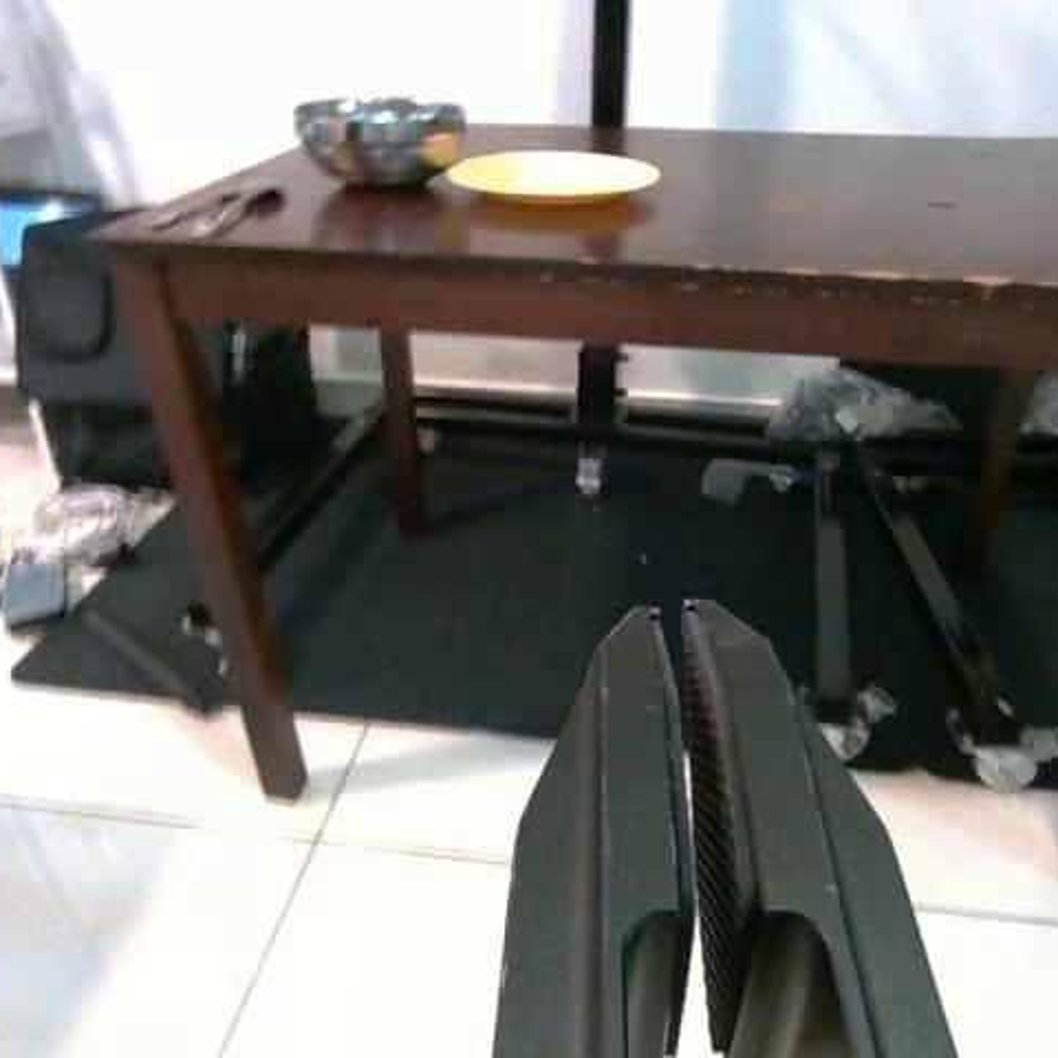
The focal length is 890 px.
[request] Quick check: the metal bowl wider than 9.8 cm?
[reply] No
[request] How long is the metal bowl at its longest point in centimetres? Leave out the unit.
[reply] 14.5
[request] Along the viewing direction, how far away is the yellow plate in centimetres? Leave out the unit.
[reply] 85.3
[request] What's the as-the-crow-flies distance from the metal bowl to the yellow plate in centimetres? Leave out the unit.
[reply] 16.8
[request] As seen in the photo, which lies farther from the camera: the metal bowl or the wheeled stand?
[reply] wheeled stand
